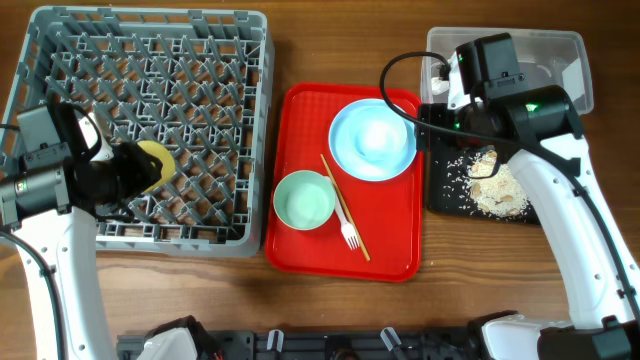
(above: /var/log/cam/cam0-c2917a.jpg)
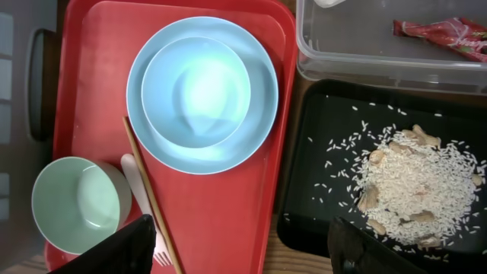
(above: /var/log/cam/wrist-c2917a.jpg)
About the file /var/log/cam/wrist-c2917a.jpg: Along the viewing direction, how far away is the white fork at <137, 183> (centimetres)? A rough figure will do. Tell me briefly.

32 centimetres, roughly.

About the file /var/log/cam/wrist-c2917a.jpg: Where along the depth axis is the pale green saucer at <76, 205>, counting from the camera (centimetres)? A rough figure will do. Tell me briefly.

It's about 34 centimetres away.

